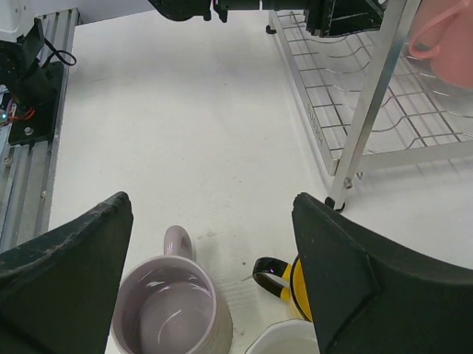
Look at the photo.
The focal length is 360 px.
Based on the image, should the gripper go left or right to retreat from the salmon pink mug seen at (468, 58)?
left
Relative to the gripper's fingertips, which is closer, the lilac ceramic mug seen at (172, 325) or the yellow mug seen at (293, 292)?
the yellow mug
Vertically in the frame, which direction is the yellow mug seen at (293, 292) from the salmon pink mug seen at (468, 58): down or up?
down
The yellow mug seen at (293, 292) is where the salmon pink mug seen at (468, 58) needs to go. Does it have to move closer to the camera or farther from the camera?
closer
